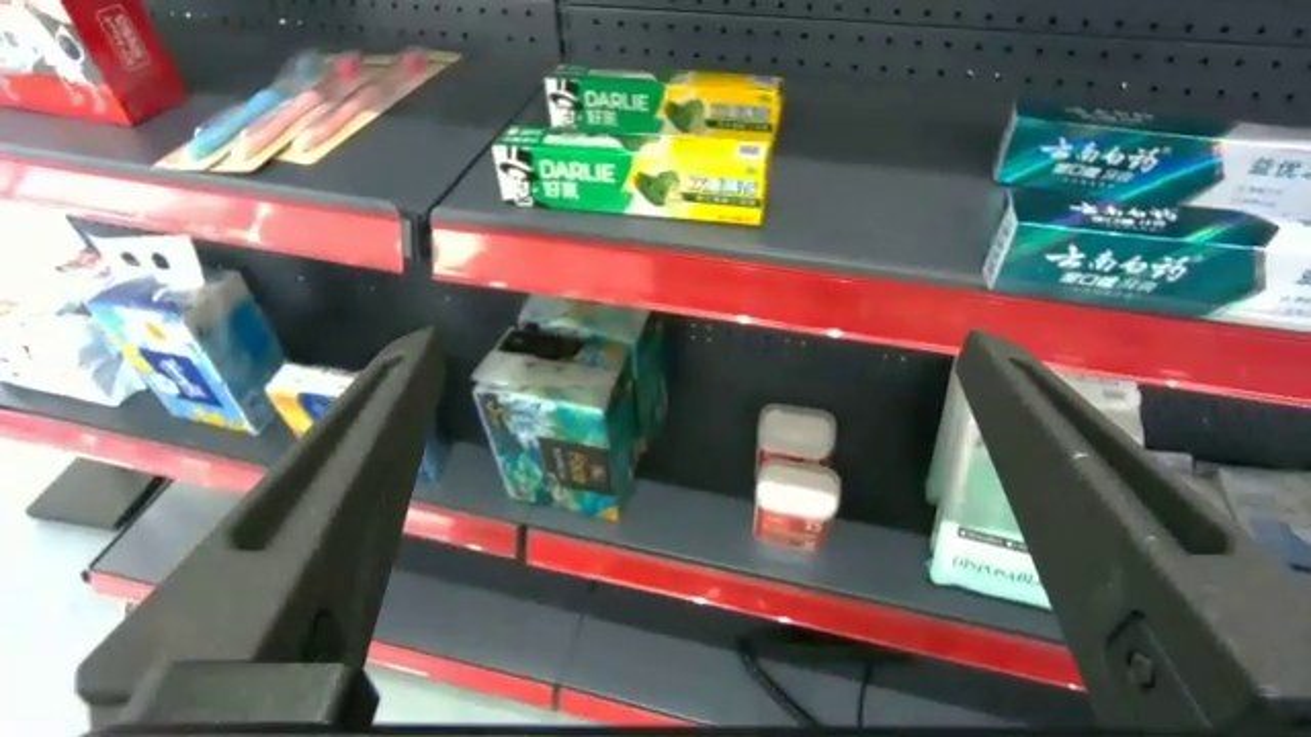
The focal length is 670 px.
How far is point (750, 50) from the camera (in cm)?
60.4
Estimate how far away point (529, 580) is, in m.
1.022
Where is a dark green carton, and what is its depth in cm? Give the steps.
Pixel: (564, 418)
Edge pixels: (479, 411), (638, 430)
Size in pixels = sqrt((638 - 479)^2 + (430 - 411)^2) = 160 px
Physical size: about 16.1 cm
Distance = focal length * physical size / size in pixels = 670 * 16.1 / 160 = 67.4 cm
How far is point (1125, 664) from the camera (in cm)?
7.7
